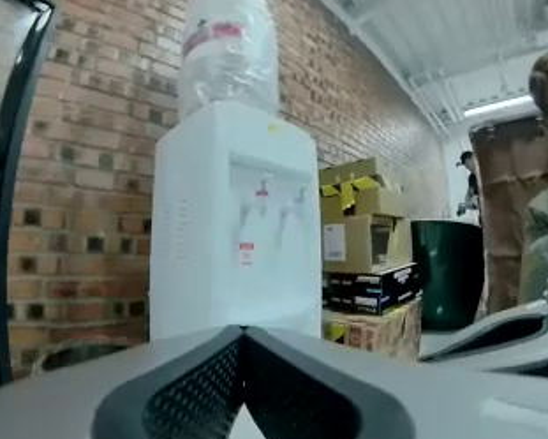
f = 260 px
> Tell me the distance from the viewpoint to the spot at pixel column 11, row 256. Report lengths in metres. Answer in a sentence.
The range from the camera to the spot at pixel column 11, row 256 is 0.460 meters.
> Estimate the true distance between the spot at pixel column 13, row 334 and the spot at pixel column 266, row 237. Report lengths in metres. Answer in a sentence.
The straight-line distance between the spot at pixel column 13, row 334 and the spot at pixel column 266, row 237 is 0.665 meters.
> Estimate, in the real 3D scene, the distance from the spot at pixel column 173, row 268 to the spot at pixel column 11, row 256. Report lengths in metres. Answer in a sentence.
The spot at pixel column 173, row 268 and the spot at pixel column 11, row 256 sit about 0.427 meters from each other.
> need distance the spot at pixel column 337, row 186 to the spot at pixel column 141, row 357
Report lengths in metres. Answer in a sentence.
The distance from the spot at pixel column 337, row 186 to the spot at pixel column 141, row 357 is 1.126 meters.
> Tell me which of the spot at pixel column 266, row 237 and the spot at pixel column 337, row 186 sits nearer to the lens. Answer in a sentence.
In the depth comparison of the spot at pixel column 266, row 237 and the spot at pixel column 337, row 186, the closer one is the spot at pixel column 266, row 237.
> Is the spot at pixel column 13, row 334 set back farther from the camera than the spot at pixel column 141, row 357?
yes
